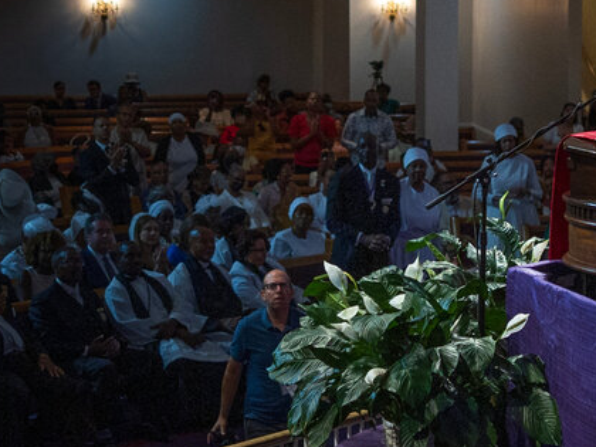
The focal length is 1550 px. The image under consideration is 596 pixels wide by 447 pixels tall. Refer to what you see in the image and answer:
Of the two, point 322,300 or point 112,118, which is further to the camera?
point 112,118

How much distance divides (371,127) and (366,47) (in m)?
7.28

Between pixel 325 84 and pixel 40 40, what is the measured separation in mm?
3673

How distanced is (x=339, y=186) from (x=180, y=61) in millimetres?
10491

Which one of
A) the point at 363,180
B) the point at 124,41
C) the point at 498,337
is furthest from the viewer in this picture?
the point at 124,41

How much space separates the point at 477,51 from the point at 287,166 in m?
8.88

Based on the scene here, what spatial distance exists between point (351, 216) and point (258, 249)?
3.74 feet

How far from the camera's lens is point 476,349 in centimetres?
416

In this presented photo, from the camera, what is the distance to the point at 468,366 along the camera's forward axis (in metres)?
4.15

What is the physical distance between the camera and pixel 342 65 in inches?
775

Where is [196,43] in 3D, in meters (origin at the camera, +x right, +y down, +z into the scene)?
(-1.31, -2.33, 19.98)

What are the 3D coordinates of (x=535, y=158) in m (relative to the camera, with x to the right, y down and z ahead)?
(2.02, -0.56, 13.25)

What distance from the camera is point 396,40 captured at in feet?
66.1

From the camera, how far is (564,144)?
14.7 feet

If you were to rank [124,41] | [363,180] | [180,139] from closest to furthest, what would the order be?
[363,180] → [180,139] → [124,41]

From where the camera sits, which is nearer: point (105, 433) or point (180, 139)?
point (105, 433)

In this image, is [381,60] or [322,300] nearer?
[322,300]

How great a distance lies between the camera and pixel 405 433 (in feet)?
13.7

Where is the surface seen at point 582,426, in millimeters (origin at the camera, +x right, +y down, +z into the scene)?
(705, 503, 3871)

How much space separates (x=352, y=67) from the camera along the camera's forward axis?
20.1 m

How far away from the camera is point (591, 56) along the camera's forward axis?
760 inches

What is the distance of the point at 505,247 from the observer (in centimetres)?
489

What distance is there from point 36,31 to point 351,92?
13.5ft
